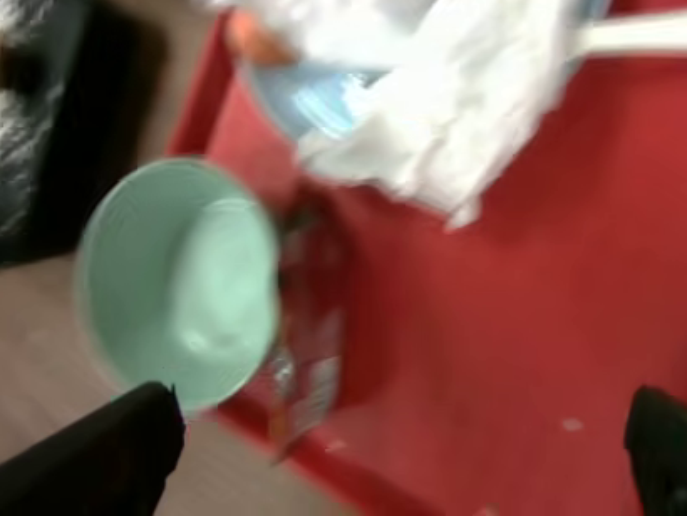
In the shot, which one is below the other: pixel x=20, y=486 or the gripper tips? Pixel x=20, y=486
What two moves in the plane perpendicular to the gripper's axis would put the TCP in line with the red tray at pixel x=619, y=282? Right: 0.095 m; down: 0.055 m
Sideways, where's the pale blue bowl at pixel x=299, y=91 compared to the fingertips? Left: 0.055 m
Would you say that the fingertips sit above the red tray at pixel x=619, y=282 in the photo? No
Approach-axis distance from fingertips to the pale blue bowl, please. 0.214 m
